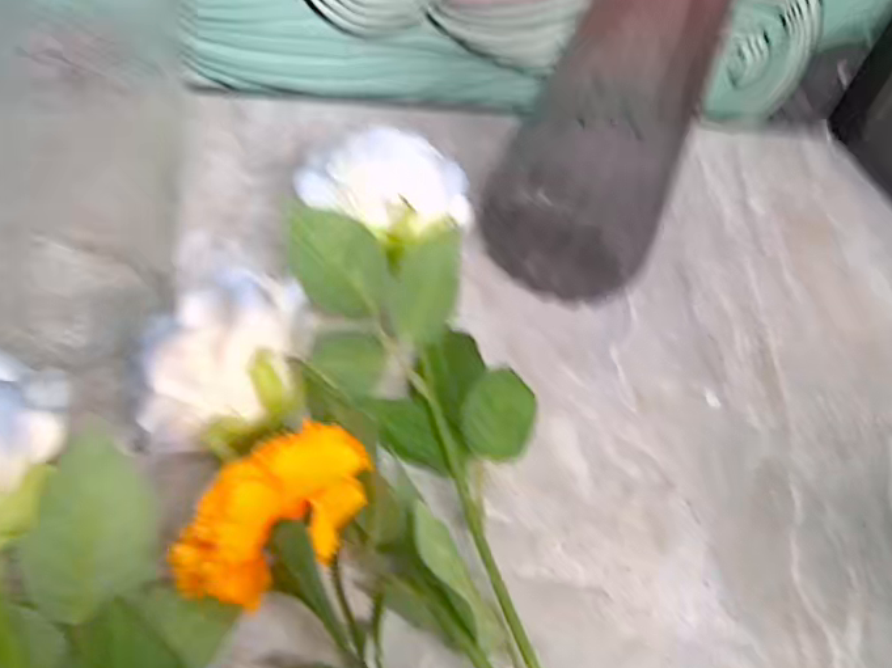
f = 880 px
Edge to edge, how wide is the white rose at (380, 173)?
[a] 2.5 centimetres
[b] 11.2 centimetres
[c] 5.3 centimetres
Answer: c
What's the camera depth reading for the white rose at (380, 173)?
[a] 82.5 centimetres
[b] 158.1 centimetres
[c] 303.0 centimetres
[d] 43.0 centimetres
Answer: d
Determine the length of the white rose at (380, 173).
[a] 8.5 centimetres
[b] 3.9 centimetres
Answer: a
